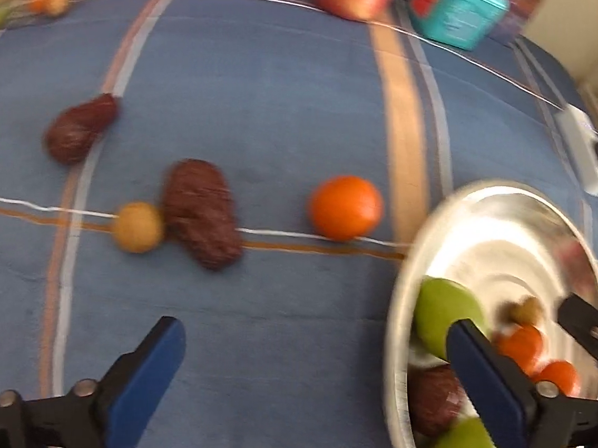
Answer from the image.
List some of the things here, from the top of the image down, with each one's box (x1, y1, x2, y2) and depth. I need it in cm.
dried red date: [44, 93, 119, 165], 13.6 cm
dried red date: [161, 159, 243, 271], 14.1 cm
green fruit: [414, 278, 489, 360], 15.3 cm
small brown longan: [509, 296, 545, 326], 17.6 cm
orange cherry tomato: [496, 325, 544, 376], 15.8 cm
orange cherry tomato: [532, 361, 581, 397], 15.7 cm

